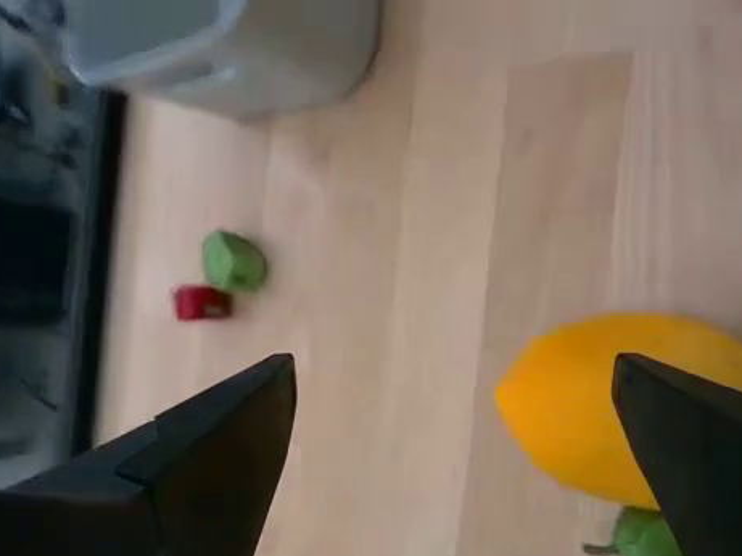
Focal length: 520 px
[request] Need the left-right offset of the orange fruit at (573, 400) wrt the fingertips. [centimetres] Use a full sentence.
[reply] Relative to the jaws, the side-to-side position of the orange fruit at (573, 400) is 3.6 centimetres to the right.
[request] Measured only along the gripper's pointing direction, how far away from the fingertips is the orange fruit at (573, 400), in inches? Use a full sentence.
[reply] Along the tool axis, the orange fruit at (573, 400) sits beyond the tool tip by 1.2 inches.
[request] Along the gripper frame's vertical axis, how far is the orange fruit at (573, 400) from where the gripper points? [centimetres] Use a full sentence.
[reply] The up/down move of the end effector in its own frame that lines it up with the orange fruit at (573, 400) is 2.1 centimetres down.
